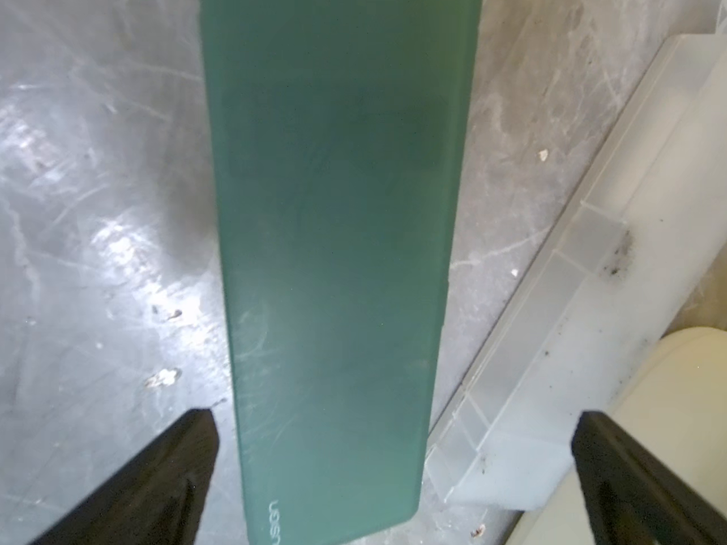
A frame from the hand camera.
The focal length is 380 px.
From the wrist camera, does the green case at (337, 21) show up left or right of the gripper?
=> Left
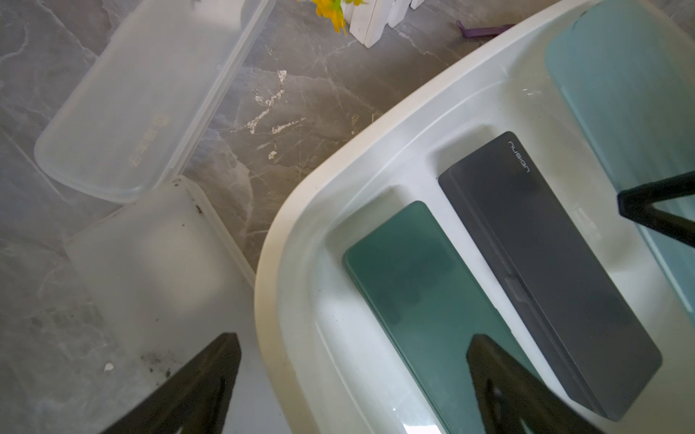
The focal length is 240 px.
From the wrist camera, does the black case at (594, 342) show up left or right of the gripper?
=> Right
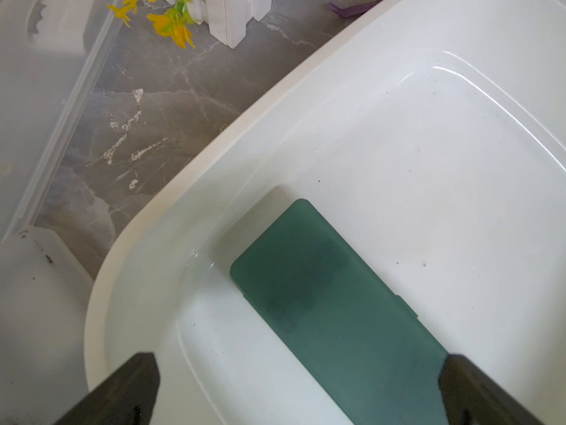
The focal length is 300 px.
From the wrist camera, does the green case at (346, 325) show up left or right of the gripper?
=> Right
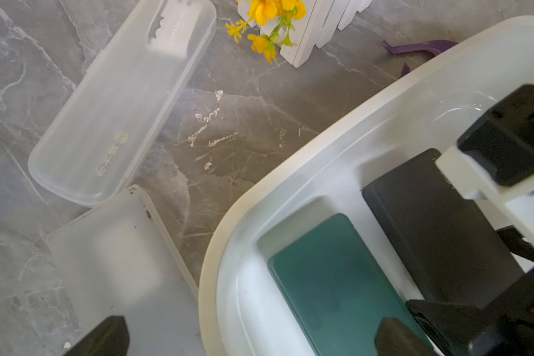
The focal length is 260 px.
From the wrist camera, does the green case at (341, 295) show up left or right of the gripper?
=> Right
